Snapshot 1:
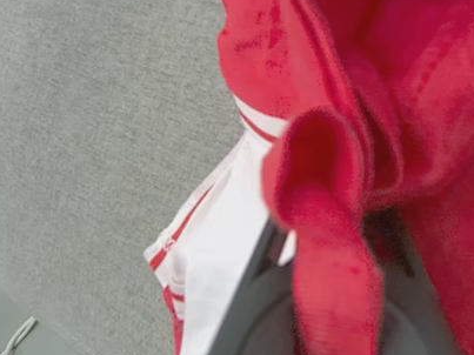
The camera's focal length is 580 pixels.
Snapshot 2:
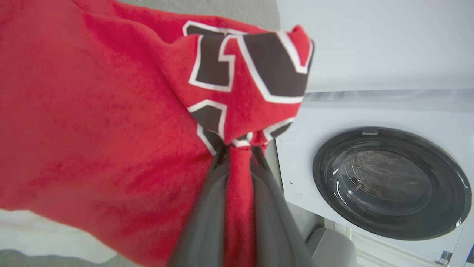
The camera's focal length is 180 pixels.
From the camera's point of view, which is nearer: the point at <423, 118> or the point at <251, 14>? the point at <251, 14>
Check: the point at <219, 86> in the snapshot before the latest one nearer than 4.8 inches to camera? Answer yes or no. no
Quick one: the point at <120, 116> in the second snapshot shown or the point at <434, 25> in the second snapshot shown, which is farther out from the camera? the point at <434, 25> in the second snapshot shown
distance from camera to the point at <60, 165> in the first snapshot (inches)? 11.8 inches
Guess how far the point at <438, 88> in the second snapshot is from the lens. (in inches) 16.6 inches
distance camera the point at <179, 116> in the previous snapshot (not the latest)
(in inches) 9.7 inches
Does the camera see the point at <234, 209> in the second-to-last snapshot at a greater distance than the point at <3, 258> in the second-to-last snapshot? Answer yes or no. no
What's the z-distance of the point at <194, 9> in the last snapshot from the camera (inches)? 7.1 inches
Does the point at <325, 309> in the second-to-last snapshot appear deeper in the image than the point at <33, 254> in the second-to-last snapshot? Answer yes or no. no
